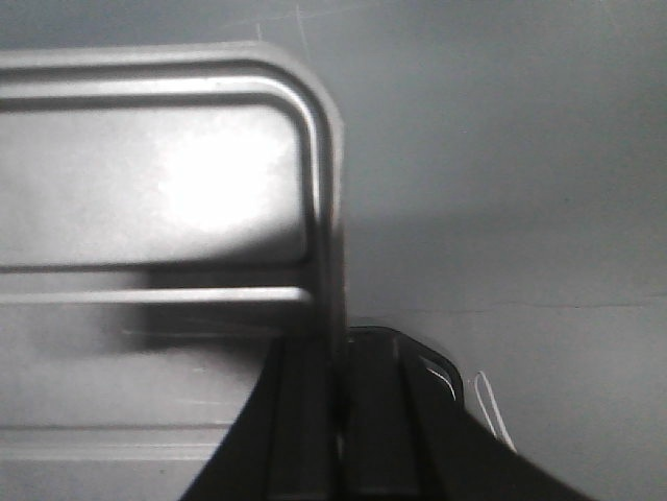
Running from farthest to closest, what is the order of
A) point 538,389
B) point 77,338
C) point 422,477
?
point 538,389
point 77,338
point 422,477

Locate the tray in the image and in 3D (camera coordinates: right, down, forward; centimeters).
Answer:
(157,188), at (-4.0, -1.0, 11.7)

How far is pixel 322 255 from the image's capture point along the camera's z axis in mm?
114

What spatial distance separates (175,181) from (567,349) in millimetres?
988

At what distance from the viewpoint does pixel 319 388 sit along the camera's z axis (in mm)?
90

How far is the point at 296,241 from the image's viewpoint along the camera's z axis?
116mm

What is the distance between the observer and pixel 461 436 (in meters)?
0.075

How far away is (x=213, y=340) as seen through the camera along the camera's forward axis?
0.134m

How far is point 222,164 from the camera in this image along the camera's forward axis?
114 mm

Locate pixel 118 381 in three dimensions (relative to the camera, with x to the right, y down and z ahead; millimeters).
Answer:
(-60, 42, 146)

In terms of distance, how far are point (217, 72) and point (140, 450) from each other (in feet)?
0.356

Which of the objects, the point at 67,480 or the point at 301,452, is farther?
the point at 67,480

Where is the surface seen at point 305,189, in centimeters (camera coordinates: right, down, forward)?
(-0.6, -1.0, 11.3)

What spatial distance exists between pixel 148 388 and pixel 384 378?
3.18 inches

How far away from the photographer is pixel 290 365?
9.7 centimetres

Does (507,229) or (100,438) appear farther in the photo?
(507,229)

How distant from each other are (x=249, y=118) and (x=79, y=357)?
85 millimetres

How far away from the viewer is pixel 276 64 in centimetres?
10.0
